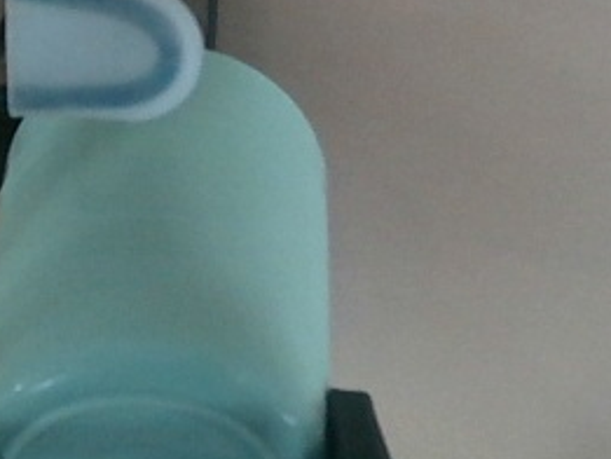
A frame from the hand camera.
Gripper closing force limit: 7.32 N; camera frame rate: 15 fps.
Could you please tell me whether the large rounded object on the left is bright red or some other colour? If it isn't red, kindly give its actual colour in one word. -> Turquoise
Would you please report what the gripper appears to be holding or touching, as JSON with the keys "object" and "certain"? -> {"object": "large rounded item at the left of the view", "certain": false}
Can you see whether the pale green cup at (153,263) or point (607,319) is farther from the camera? -> point (607,319)
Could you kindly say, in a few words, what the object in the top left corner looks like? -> A pale blue, round-ended piece
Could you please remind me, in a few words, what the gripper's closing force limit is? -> 7.32 N
Does the camera see point (560,202) from a shorter distance than the spot at (92,43)? -> Nope
Give me the range from the camera to point (417,195). Give it in centimeters. A rough figure will do. Digits only. -> 31
